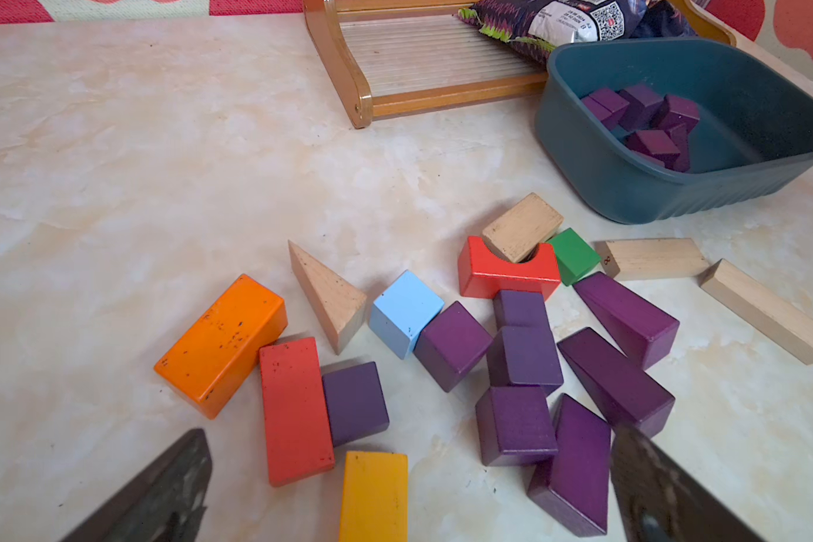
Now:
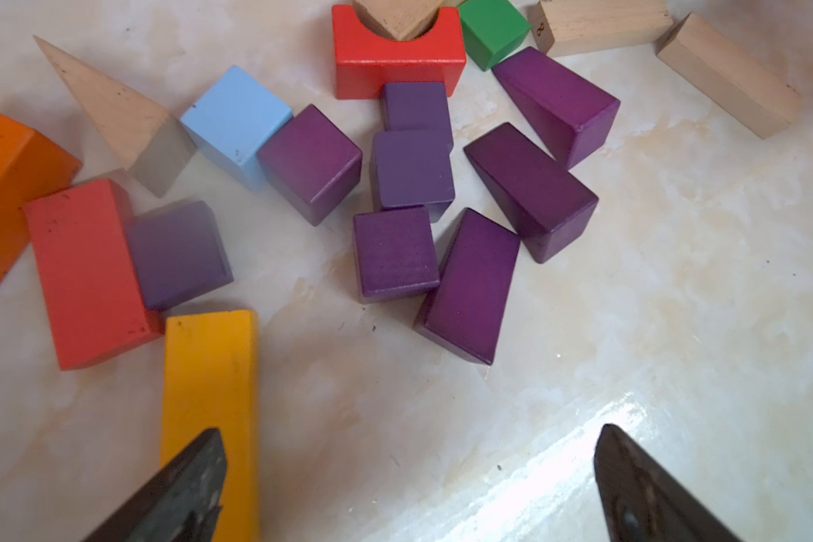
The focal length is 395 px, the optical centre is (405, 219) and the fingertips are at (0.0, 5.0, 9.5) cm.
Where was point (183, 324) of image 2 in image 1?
[359, 458]
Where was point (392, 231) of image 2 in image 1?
[518, 403]
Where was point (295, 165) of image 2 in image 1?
[448, 344]
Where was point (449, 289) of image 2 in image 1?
[562, 460]
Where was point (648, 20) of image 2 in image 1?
[689, 262]
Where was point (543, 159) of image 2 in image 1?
[623, 359]
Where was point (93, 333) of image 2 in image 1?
[295, 456]
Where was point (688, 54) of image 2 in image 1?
[726, 289]
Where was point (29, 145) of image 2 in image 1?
[277, 309]
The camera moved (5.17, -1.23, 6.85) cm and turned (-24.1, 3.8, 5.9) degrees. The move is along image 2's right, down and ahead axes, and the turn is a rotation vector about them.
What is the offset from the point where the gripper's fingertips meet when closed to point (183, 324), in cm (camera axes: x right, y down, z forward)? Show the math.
Match in image 1: (359, 458)
Lens distortion: small
Corrected for the turn = (359, 458) rotated by (24.1, -3.8, -5.9) degrees = (354, 273)
Disparity in x = 354 − 183 = 171 px
Pixels from centre = 354 − 405 = -51 px
Depth = (focal length × move right − pixels from centre × move ahead) / disparity = (395 × 5.17 − (-51) × 6.85) / 171 = (2042.15 − (-349.35)) / 171 = 2391.5 / 171 = 14.0 cm
Right of the camera ≈ -7.8 cm
Down from the camera ≈ 3.5 cm
Offset = (right, down, depth) − fingertips = (-7.8, 3.5, 14.0) − (0.0, 5.0, 9.5) = (-7.8, -1.5, 4.5) cm
Between the fingers? no
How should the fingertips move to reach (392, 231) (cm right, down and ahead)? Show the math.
Match in image 1: (518, 403)
Lens distortion: small
Corrected for the turn = (518, 403) rotated by (24.1, -3.8, -5.9) degrees = (490, 214)
Disparity in x = 490 − 392 = 98 px
Pixels from centre = 490 − 405 = 85 px
Depth = (focal length × move right − pixels from centre × move ahead) / disparity = (395 × 5.17 − 85 × 6.85) / 98 = (2042.15 − 582.25) / 98 = 1459.9 / 98 = 14.9 cm
Right of the camera = (x − centre x) × depth / focal length = (392 − 405) × 14.9 / 395 = -0.5 cm
Down from the camera = (y − centre y) × depth / focal length = (231 − 219) × 14.9 / 395 = 0.5 cm
Offset = (right, down, depth) − fingertips = (-0.5, 0.5, 14.9) − (0.0, 5.0, 9.5) = (-0.5, -4.5, 5.4) cm
Between the fingers? no
